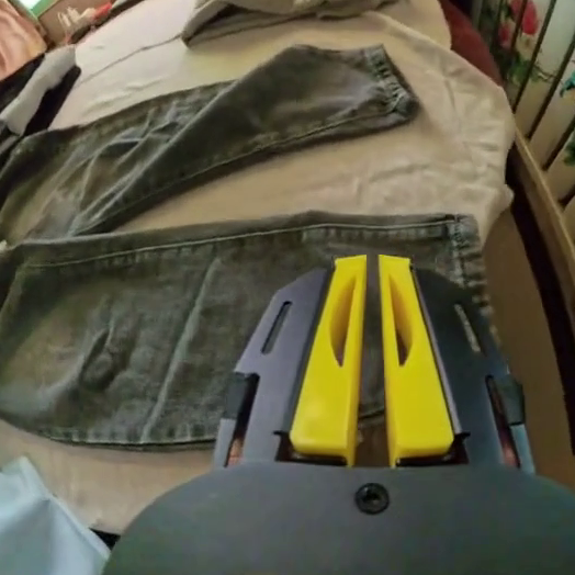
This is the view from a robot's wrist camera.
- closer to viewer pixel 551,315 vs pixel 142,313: pixel 142,313
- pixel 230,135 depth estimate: 14.2 in
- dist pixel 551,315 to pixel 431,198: 45.0 in
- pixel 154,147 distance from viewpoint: 16.8 in
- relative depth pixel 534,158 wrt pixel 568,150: 7.6 in
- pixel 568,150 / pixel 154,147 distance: 41.3 in
